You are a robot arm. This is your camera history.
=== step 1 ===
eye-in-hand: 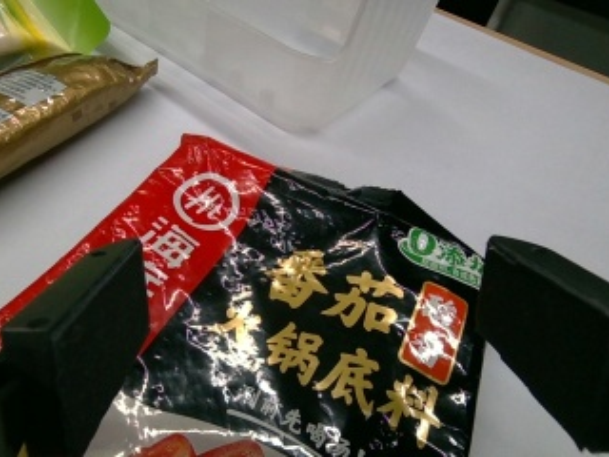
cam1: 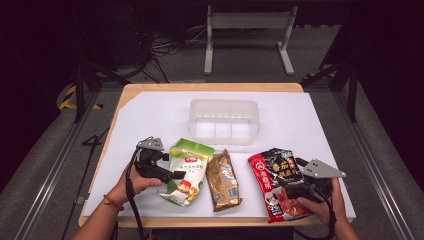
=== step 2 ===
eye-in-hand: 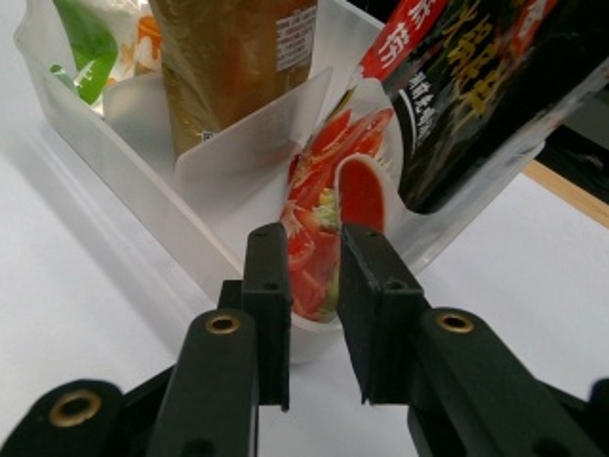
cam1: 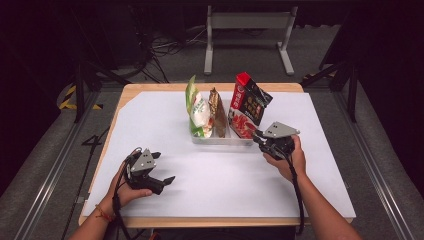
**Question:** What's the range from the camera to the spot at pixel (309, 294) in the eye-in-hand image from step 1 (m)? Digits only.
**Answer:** 0.144

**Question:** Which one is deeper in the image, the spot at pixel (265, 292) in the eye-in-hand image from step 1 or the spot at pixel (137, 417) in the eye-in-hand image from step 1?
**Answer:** spot at pixel (265, 292) in the eye-in-hand image from step 1

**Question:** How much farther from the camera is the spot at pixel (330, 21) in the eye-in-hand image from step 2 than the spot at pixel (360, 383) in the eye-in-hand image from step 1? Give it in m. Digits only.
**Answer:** 0.111

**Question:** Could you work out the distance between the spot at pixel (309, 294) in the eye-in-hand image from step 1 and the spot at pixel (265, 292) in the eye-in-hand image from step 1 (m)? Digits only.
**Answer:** 0.015

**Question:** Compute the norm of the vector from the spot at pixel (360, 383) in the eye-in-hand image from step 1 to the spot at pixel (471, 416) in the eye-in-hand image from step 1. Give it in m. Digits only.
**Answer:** 0.034

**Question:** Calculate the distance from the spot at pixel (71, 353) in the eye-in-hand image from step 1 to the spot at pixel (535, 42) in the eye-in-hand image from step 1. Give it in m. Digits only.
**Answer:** 1.836

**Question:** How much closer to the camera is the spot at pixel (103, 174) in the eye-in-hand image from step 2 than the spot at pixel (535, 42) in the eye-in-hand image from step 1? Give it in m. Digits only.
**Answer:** 1.323

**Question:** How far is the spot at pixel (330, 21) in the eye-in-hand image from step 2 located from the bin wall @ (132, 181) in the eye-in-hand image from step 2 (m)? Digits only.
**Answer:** 0.144

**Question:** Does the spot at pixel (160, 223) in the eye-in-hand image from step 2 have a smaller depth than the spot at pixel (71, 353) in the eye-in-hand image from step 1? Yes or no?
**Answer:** no

